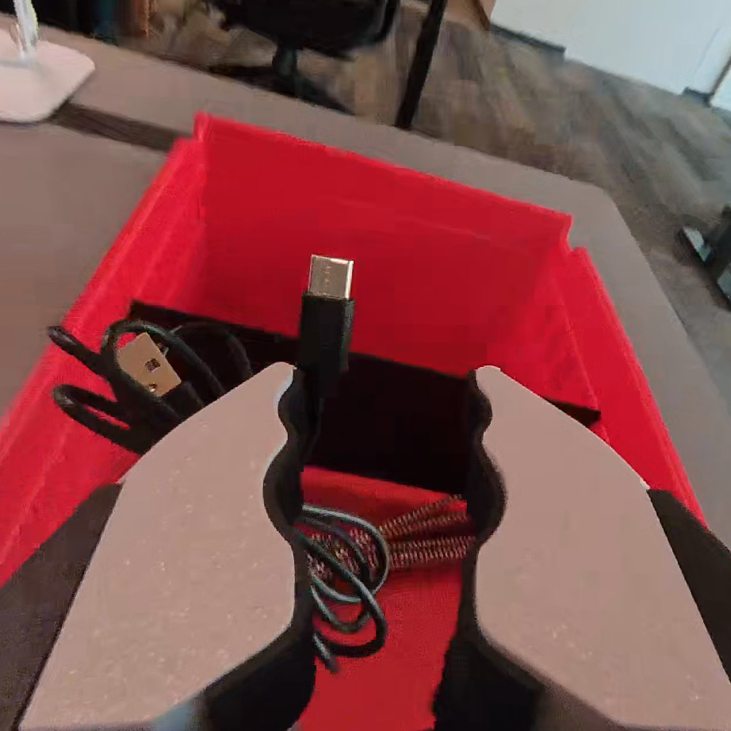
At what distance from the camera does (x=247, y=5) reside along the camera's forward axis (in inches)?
66.29

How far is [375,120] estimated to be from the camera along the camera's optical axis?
2.729m

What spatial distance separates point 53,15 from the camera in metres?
1.986

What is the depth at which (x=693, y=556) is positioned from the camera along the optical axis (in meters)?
0.080

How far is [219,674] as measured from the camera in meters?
0.065

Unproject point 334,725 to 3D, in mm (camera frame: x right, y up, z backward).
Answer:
(-11, -133, -224)

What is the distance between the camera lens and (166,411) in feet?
0.480

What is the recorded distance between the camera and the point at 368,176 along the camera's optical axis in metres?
0.356

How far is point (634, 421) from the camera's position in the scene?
25.4cm

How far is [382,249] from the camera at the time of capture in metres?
0.378
